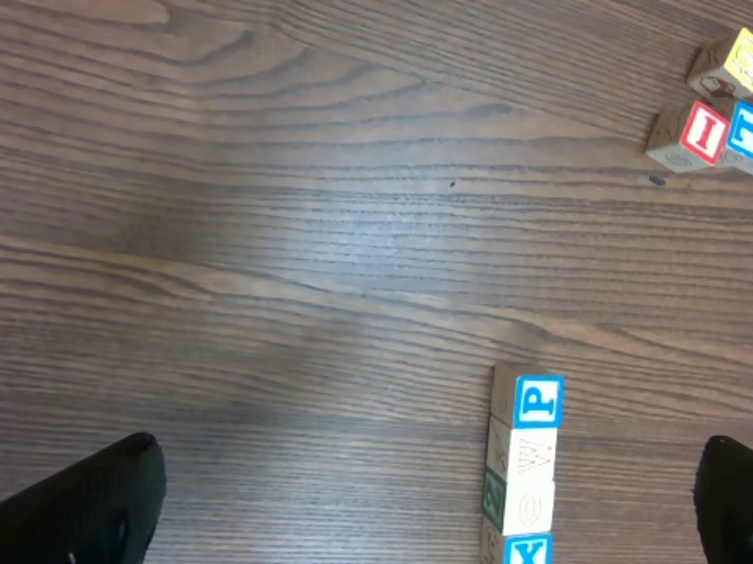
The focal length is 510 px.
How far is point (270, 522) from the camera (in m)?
0.272
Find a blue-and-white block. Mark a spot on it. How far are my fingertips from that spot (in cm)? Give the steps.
Where the fingertips would meet: at (417, 463), depth ≈ 9.5 cm
Blue-and-white block: at (526, 398), depth ≈ 27.9 cm
Forward = object depth - fingertip depth = 27.9 - 9.5 = 18.4 cm
Right of the fingertips ≈ 5.8 cm
Down from the fingertips ≈ 2.9 cm
Straight-line distance = √(forward² + right² + down²) = √(18.4² + 5.8² + 2.9²) = 19.5 cm
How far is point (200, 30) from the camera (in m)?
0.251
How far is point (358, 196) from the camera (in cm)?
27.7
